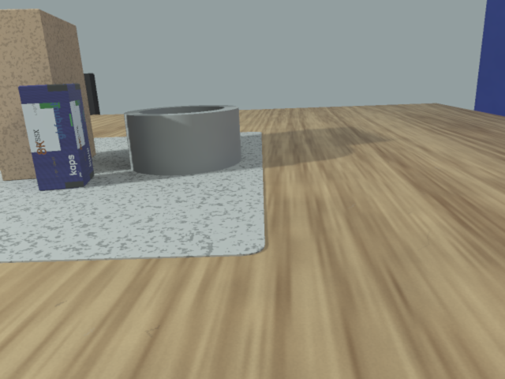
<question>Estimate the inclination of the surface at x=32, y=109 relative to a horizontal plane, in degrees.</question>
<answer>Roughly 90 deg</answer>
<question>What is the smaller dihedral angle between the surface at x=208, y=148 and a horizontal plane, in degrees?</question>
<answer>Roughly 90 deg</answer>
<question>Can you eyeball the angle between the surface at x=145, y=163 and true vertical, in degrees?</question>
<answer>Roughly 0 deg</answer>
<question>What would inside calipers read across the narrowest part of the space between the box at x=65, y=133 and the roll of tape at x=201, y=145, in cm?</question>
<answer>Roughly 3.1 centimeters</answer>
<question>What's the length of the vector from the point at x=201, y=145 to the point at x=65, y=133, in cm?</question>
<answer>Roughly 9.9 centimeters</answer>
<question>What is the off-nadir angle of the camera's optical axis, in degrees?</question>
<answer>Roughly 74 deg</answer>
